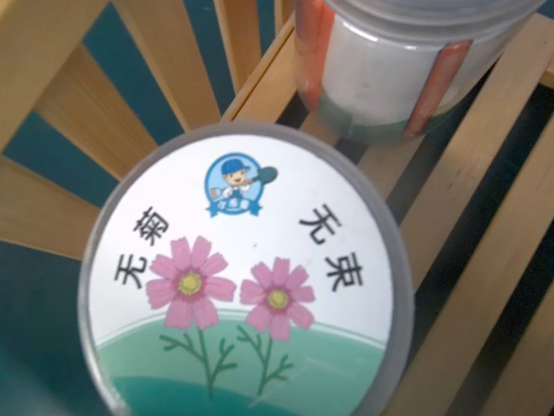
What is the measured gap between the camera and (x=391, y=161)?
19.6 centimetres

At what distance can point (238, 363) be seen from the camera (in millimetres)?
86

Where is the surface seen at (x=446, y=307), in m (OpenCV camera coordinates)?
(0.072, 0.041, 0.179)

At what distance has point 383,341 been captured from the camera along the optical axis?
89 millimetres

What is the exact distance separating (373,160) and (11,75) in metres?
0.157

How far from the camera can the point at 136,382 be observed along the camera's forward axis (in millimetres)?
84

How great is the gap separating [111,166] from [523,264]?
177mm

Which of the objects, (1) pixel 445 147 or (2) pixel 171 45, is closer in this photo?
(2) pixel 171 45

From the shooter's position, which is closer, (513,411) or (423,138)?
(513,411)

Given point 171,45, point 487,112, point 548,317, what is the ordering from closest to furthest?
point 171,45, point 548,317, point 487,112

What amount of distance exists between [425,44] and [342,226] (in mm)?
70

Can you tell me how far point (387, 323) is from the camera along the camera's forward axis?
9.1 cm

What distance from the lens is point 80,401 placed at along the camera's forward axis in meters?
0.183

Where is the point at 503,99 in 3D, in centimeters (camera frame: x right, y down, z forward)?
(10.2, -4.6, 20.2)

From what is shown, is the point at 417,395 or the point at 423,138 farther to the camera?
the point at 423,138

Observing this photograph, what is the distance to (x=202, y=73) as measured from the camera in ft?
0.513

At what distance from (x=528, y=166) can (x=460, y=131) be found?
32 millimetres

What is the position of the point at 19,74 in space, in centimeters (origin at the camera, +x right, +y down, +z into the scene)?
(-5.9, -2.9, 8.0)

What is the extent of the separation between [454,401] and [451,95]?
122 millimetres

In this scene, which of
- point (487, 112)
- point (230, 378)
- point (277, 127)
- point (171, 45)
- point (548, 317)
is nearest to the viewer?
point (230, 378)

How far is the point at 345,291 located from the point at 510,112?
0.501ft

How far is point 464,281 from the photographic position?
18.1 cm

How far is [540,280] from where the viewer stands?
7.67 inches
